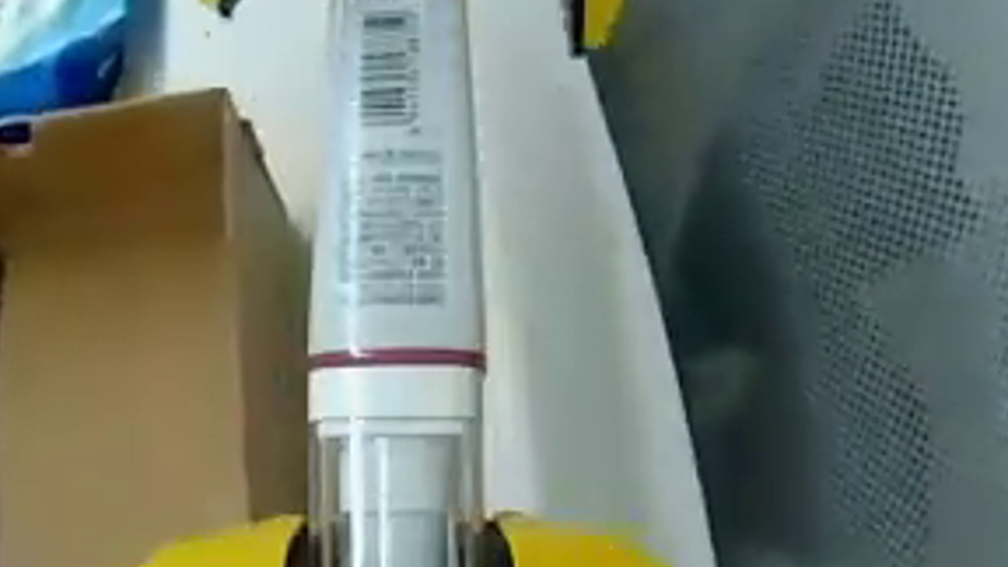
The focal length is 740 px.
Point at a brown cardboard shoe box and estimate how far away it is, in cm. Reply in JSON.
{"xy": [1, 365], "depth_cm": 25.7}
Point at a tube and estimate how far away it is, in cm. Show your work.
Position in the image: (397, 302)
Edge pixels: (313, 295), (481, 295)
Apparent span = 481 − 313 = 168 px
True span ≈ 2.7 cm
Depth = focal length × true span ÷ apparent span = 740 × 2.7 ÷ 168 = 11.9 cm
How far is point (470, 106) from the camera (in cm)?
13.5
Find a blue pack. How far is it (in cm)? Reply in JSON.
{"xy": [22, 22], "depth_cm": 29.5}
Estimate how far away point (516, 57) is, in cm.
31.3
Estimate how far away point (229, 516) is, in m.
0.231
